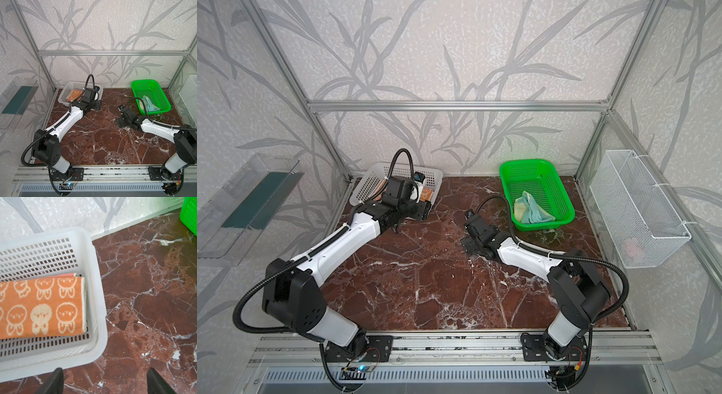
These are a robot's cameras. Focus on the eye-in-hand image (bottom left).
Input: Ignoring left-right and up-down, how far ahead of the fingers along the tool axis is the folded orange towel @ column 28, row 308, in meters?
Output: approx. 0.201 meters
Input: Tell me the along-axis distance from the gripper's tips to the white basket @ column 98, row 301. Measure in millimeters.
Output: approx. 133 millimeters
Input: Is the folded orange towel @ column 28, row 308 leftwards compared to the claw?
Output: yes
